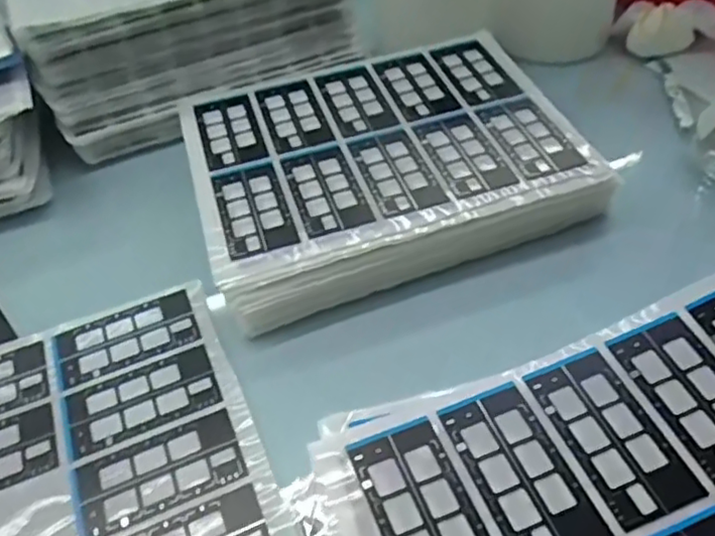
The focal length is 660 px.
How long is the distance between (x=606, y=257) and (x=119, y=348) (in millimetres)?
343

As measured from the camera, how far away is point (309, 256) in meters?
0.415

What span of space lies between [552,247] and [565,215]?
0.080 feet

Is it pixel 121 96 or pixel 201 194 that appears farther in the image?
pixel 121 96

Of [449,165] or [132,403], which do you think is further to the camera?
[449,165]

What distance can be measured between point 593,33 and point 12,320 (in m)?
0.571

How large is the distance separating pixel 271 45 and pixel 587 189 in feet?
0.984

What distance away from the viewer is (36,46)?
19.67 inches

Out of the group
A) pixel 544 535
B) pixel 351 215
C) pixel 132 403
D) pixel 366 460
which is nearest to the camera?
pixel 544 535

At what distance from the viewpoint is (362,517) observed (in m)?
0.312

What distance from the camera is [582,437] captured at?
33.0cm

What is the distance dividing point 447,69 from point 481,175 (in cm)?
14.4

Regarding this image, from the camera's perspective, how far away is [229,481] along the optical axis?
1.165 feet

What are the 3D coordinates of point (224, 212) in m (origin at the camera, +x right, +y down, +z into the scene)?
(-0.090, -0.038, 0.450)

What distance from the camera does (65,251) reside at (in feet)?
1.841

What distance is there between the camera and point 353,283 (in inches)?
16.54

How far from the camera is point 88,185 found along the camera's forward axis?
1.831 feet

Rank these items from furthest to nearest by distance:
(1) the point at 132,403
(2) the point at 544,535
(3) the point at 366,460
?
(1) the point at 132,403
(3) the point at 366,460
(2) the point at 544,535

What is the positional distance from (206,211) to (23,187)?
159 millimetres

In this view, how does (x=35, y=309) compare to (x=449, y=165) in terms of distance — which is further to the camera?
(x=35, y=309)

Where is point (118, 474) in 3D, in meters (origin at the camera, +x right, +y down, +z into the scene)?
(-0.131, 0.113, 0.363)

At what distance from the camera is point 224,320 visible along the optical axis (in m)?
0.430

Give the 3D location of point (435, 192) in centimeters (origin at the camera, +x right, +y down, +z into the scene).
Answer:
(5.2, -5.0, 44.5)
